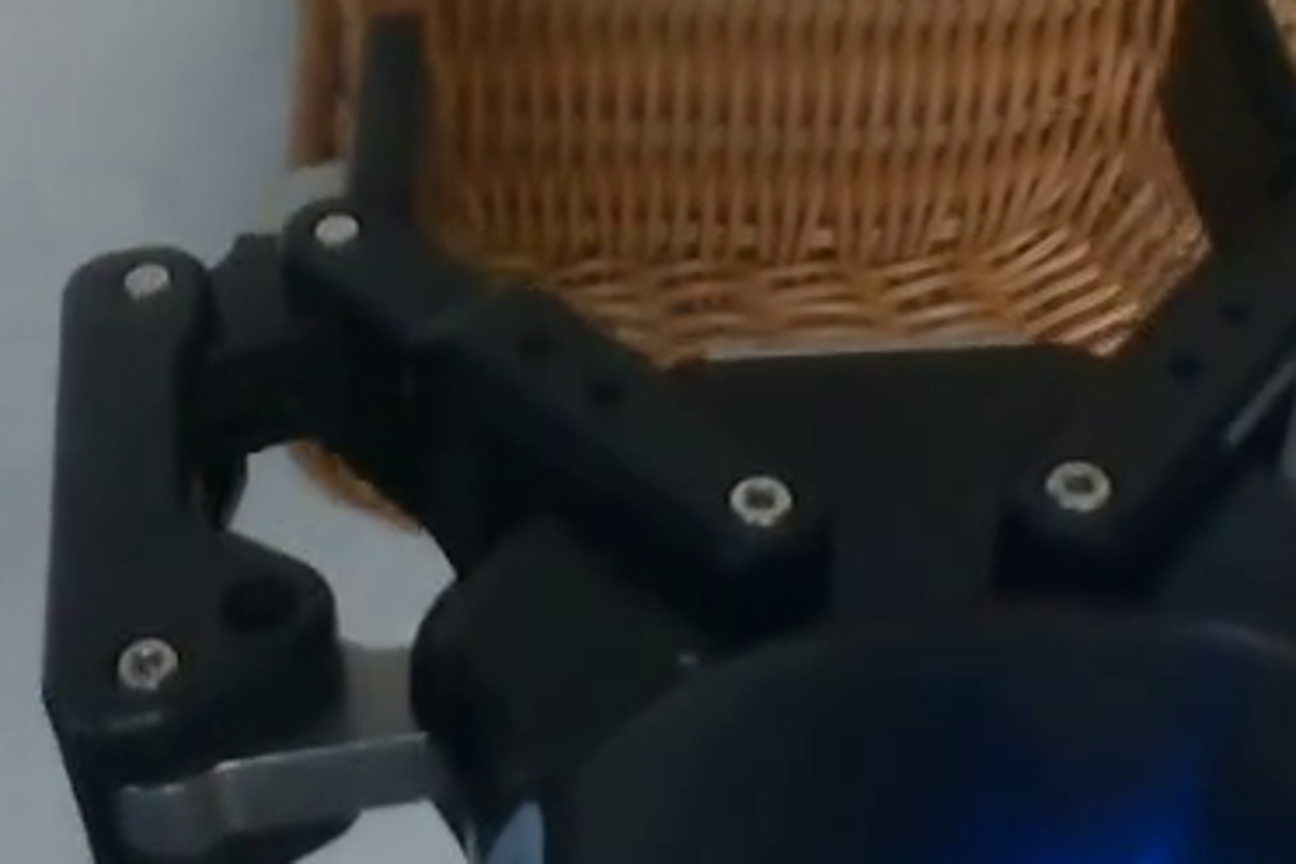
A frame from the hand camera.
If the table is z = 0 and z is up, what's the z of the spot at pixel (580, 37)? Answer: Relative to the table, the height of the spot at pixel (580, 37) is 0.6 inches.
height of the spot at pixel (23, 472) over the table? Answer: Relative to the table, the height of the spot at pixel (23, 472) is 0.0 inches.
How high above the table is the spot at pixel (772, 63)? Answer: Measured up from the table, the spot at pixel (772, 63) is at 0.6 inches.
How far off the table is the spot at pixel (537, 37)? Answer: Measured up from the table, the spot at pixel (537, 37) is at 0.6 inches.
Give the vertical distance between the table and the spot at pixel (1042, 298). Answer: Relative to the table, the height of the spot at pixel (1042, 298) is 0.8 inches.
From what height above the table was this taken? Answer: The lens's height over the table is 13.7 inches.
